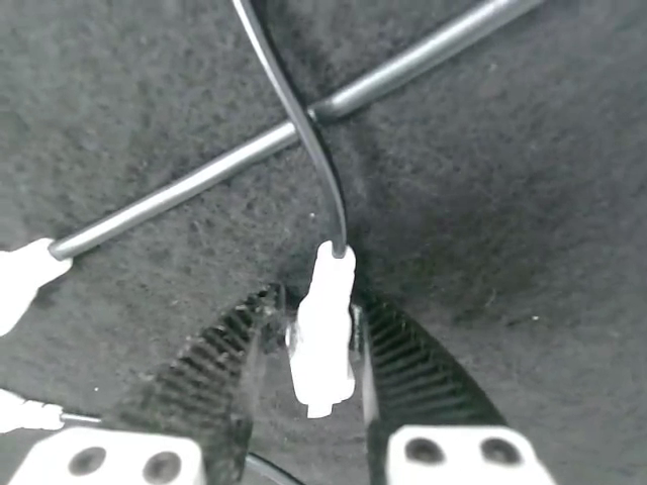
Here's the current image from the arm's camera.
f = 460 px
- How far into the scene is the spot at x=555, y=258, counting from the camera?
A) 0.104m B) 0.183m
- A
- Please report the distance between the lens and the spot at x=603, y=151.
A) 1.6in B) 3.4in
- B
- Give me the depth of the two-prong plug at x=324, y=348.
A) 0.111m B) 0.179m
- A
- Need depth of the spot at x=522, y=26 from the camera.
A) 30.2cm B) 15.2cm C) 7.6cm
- C
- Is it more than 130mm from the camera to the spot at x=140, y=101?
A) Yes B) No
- B
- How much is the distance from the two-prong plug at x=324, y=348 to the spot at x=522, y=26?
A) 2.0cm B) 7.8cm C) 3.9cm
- B
